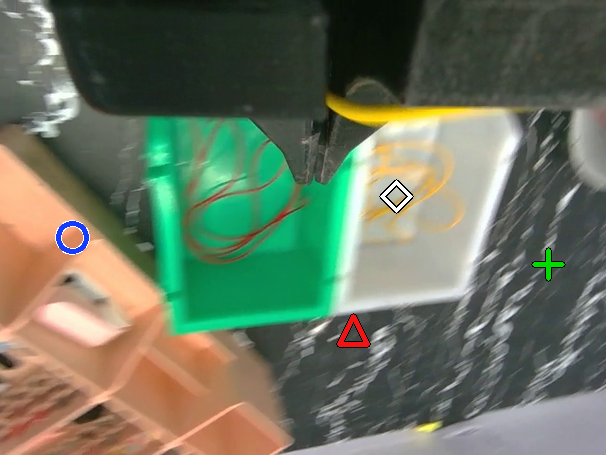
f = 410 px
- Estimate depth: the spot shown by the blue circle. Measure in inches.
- ~11.6 inches
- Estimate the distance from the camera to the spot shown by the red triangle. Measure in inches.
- ~17.7 inches
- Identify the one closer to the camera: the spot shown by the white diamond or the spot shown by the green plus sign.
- The spot shown by the white diamond
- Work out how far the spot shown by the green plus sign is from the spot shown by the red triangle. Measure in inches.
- ~9.7 inches
